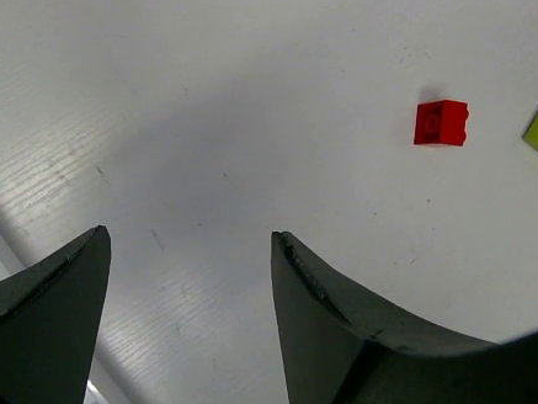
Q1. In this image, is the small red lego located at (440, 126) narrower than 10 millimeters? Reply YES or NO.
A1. NO

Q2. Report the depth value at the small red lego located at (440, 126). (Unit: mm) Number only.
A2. 342

